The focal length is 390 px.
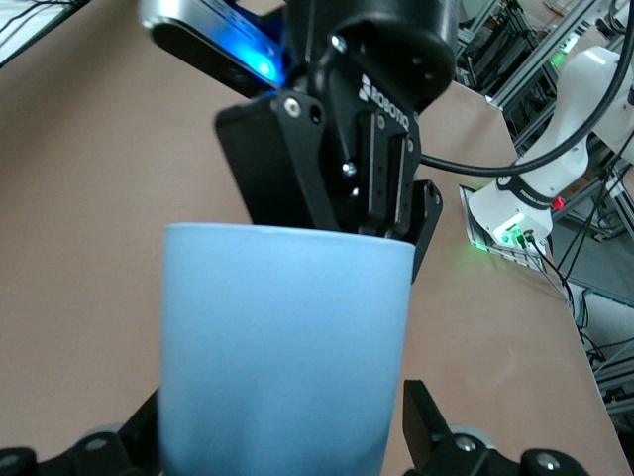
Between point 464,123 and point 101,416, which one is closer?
point 101,416

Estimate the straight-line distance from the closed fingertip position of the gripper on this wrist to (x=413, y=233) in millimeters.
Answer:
91

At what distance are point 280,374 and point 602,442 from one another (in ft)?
2.745

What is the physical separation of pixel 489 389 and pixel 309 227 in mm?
651

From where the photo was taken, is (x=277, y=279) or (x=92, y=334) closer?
(x=277, y=279)

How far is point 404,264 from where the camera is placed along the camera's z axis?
11.7 cm

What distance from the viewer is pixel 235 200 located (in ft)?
2.157

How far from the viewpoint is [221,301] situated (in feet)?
0.314

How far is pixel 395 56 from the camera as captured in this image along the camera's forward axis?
0.155m

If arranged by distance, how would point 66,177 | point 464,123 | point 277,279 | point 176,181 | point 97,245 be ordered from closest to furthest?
point 277,279 < point 97,245 < point 66,177 < point 176,181 < point 464,123

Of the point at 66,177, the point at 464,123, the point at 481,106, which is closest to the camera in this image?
the point at 66,177

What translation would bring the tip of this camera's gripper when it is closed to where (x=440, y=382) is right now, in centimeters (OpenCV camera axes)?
(20.4, 16.3, 45.1)

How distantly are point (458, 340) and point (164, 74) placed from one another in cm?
76.4

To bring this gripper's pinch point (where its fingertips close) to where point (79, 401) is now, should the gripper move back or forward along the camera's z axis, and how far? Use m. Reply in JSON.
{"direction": "forward", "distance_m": 0.250}

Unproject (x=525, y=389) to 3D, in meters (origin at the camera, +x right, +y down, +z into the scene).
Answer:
(0.365, 0.261, 0.677)

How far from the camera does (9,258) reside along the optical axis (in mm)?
465

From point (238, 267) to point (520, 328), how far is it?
80.9 centimetres

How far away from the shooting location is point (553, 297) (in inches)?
34.29

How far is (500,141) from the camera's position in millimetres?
1223

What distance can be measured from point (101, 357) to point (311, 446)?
1.436 ft

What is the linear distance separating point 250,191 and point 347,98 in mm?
55

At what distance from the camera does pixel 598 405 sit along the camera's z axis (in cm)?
72.7

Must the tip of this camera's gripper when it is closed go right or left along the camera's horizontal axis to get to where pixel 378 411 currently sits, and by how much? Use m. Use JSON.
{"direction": "right", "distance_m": 0.027}

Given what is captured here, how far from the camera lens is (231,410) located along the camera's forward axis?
9.6cm

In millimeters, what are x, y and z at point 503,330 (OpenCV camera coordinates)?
(356, 171, 741)

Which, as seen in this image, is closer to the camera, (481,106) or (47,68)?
(47,68)

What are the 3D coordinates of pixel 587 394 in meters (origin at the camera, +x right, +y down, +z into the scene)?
(0.516, 0.292, 0.733)
